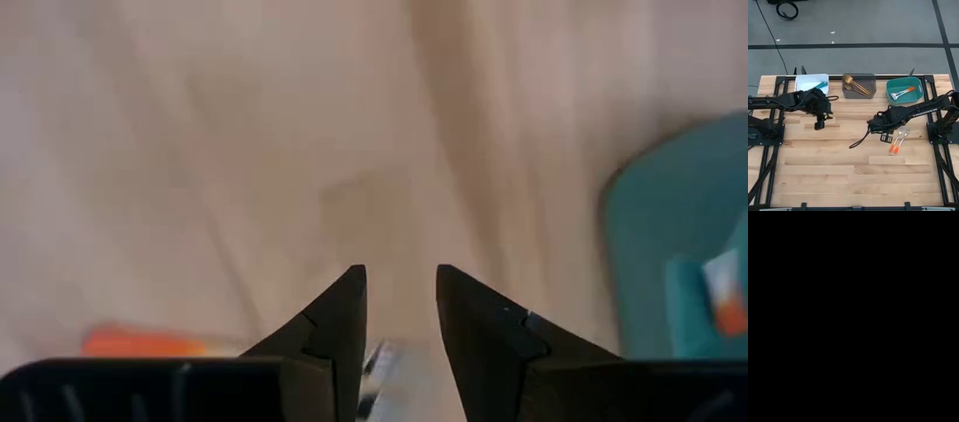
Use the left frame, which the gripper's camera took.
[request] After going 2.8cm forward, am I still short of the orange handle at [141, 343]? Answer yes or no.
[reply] yes
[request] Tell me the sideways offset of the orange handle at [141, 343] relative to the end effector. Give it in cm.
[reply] left by 11.5cm
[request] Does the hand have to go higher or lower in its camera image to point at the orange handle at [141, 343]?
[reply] down
